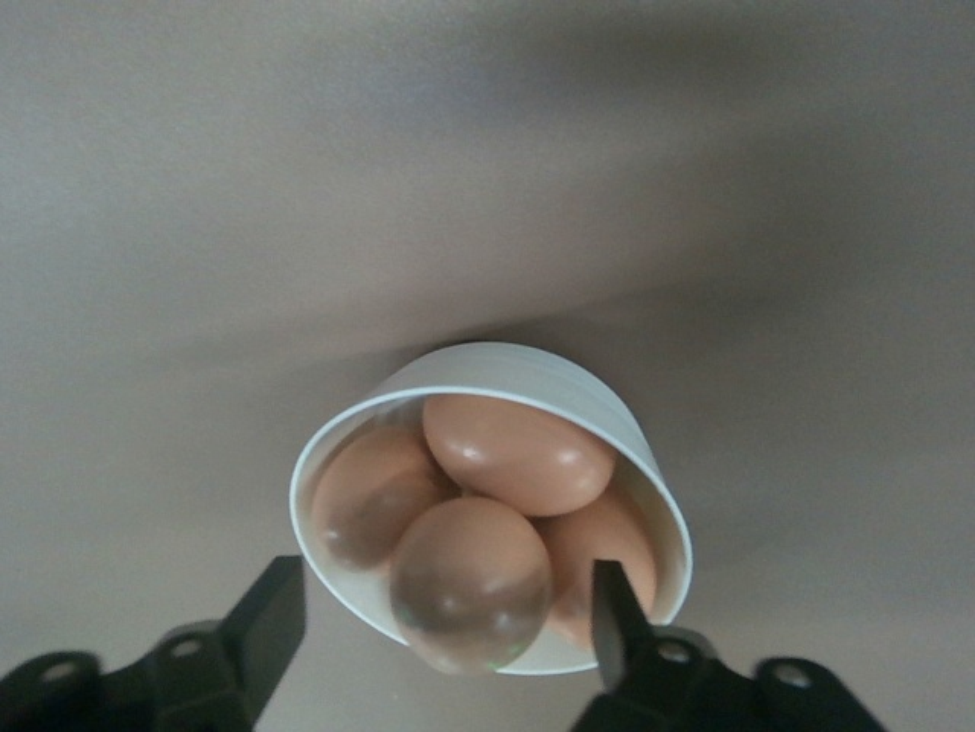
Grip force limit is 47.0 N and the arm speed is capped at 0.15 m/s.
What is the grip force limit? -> The grip force limit is 47.0 N.
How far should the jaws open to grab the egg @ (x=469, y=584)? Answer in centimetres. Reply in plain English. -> Best guess: 4.3cm.
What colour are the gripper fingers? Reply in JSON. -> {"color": "black"}
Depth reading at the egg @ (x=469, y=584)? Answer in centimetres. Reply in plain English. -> 14.4cm, roughly.
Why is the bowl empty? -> It isn't empty; it has eggs in it.
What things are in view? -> A white bowl holding brown eggs sits on a plain greyish surface, with dark gripper fingers at the bottom edge.
